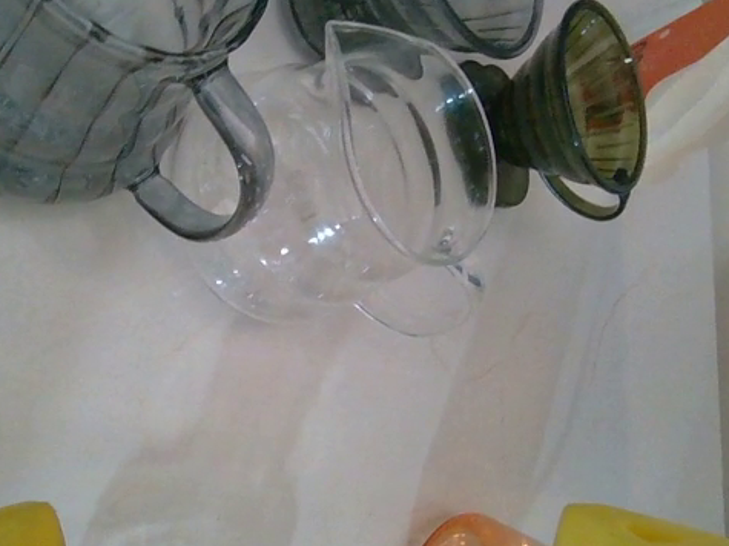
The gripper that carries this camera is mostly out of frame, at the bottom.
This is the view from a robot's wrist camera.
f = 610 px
Q: I want to touch the grey ribbed pitcher near (x=42, y=65). How should I move, in my own frame (inches)?
A: left: 2.5 / up: 2.5 / forward: 3.3
